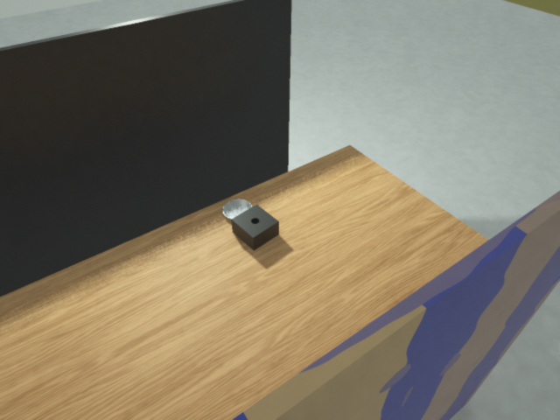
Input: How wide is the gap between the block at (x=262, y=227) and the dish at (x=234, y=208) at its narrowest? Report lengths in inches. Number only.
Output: 0.3
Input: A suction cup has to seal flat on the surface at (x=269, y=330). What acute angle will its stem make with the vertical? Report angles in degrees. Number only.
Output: 0
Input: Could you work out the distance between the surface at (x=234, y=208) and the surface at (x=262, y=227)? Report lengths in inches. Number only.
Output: 5.8
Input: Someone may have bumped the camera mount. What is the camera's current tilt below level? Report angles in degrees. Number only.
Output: 43
